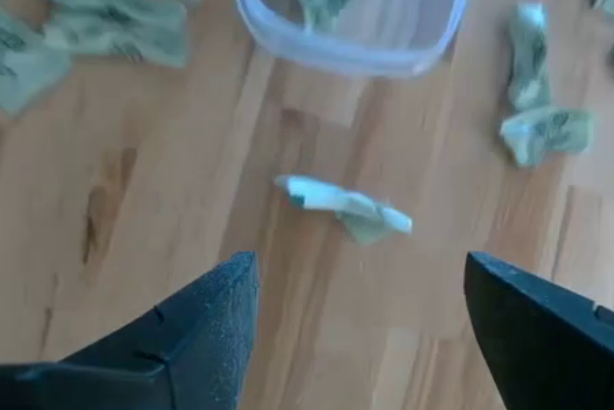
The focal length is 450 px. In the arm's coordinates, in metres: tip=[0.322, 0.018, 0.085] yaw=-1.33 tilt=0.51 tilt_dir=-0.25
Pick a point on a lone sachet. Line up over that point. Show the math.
Lone sachet: at (346, 207)
Where the gripper would land: (291, 250)
Error right in the image ≈ 0.021 m
Error up in the image ≈ 0.019 m
Image right, in the arm's axes = (cos(yaw), sin(yaw)) = (cos(-1.33), sin(-1.33)) = (0.238, -0.971)
Image up, in the arm's axes = (-sin(yaw), cos(yaw)) = (0.971, 0.238)
Move = error right × image right + error up × image up = 0.021 × (0.238, -0.971) + 0.019 × (0.971, 0.238) = (0.023, -0.016) m
Target = tip + move = (0.322, 0.018) + (0.023, -0.016) = (0.345, 0.002) m
Length of the move = √(0.023² + (-0.016)²) = 0.028 m
Lined up already (within 0.02 m)? 0.028 ≥ 0.02, so no
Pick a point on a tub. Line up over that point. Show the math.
Tub: at (351, 13)
Where the gripper would land: (291, 250)
Error right in the image ≈ 0.027 m
Error up in the image ≈ 0.115 m
Image right, in the arm's axes = (cos(yaw), sin(yaw)) = (cos(-1.33), sin(-1.33)) = (0.238, -0.971)
Image up, in the arm's axes = (-sin(yaw), cos(yaw)) = (0.971, 0.238)
Move = error right × image right + error up × image up = 0.027 × (0.238, -0.971) + 0.115 × (0.971, 0.238) = (0.118, 0.001) m
Target = tip + move = (0.322, 0.018) + (0.118, 0.001) = (0.440, 0.019) m
Length of the move = √(0.118² + 0.001²) = 0.118 m
Lined up already (within 0.02 m)? 0.118 ≥ 0.02, so no
